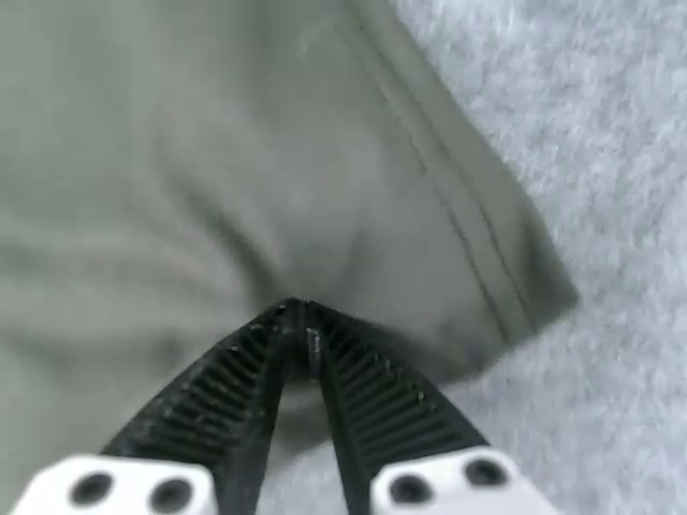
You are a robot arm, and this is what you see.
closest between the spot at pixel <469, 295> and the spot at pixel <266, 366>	the spot at pixel <266, 366>
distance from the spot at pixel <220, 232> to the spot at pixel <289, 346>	0.04 meters
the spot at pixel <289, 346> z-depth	0.12 meters
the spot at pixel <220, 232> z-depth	0.13 meters
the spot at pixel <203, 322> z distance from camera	0.14 meters
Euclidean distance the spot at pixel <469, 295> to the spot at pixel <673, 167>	0.07 meters
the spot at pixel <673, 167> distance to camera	0.14 meters
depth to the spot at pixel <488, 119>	0.13 meters
